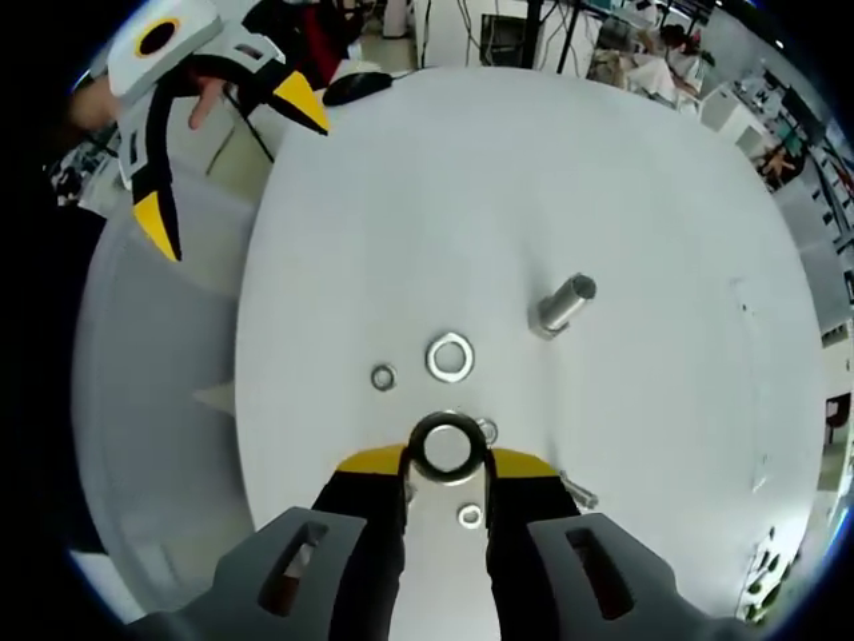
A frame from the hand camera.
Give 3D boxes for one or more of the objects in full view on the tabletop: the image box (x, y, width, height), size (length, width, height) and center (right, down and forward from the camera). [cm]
silver metal bolt: [530, 274, 66, 65], [2.3, 2.2, 6.5], [8.3, -0.6, 16.9] cm

